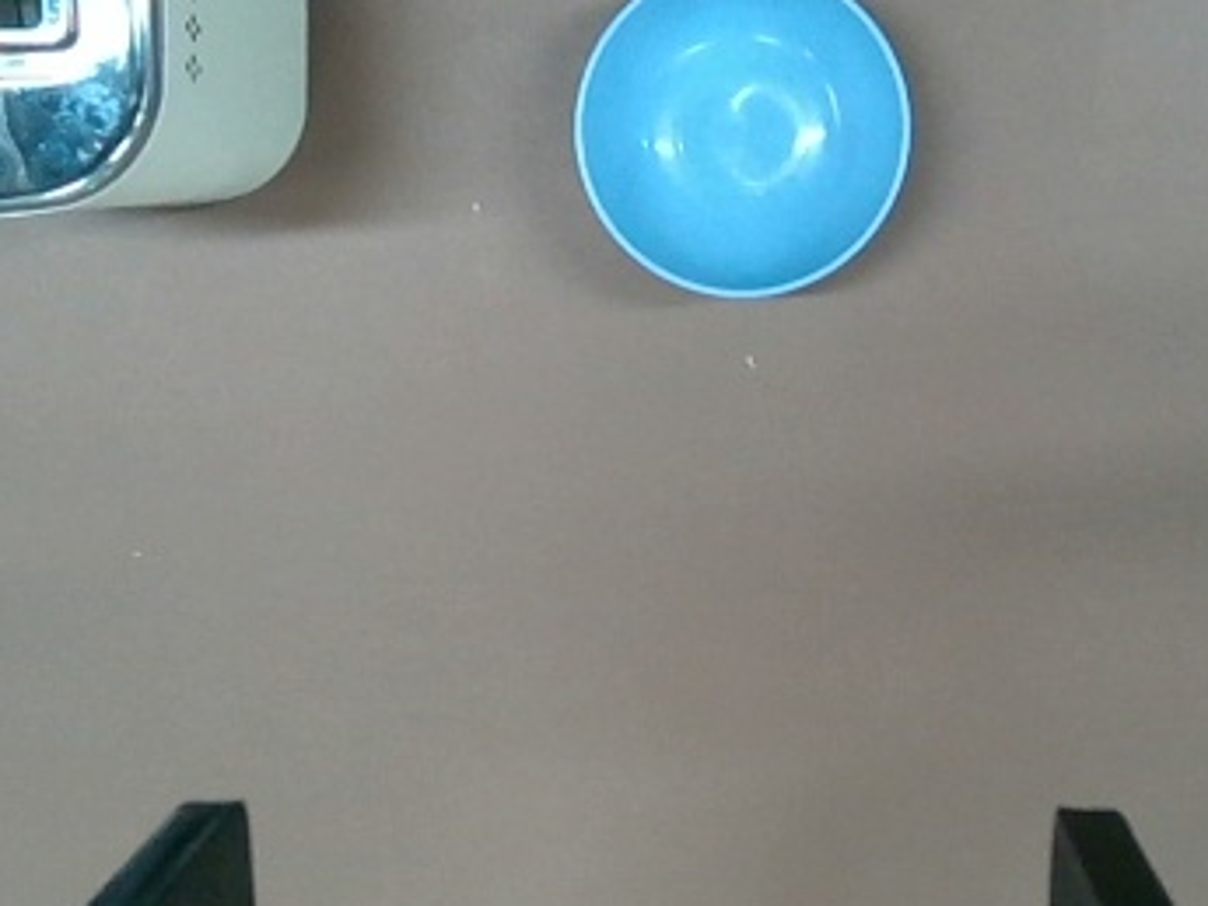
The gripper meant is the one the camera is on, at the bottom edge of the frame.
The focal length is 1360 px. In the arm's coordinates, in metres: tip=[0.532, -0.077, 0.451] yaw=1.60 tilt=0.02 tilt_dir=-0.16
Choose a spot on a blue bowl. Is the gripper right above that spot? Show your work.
Blue bowl: at (744, 103)
Spot straight below the gripper: (718, 409)
Offset right in the picture ≈ 0.014 m
Offset up in the picture ≈ 0.132 m
Picture right, in the arm's axes = (cos(yaw), sin(yaw)) = (cos(1.60), sin(1.60)) = (-0.029, 1.000)
Picture up, in the arm's axes = (-sin(yaw), cos(yaw)) = (-1.000, -0.029)
Move = offset right × picture right + offset up × picture up = 0.014 × (-0.029, 1.000) + 0.132 × (-1.000, -0.029) = (-0.132, 0.010) m
Target = tip + move = (0.532, -0.077) + (-0.132, 0.010) = (0.400, -0.067) m
Length of the move = √((-0.132)² + 0.010²) = 0.132 m
Lined up (within 0.02 m)? 0.132 ≥ 0.02, so no
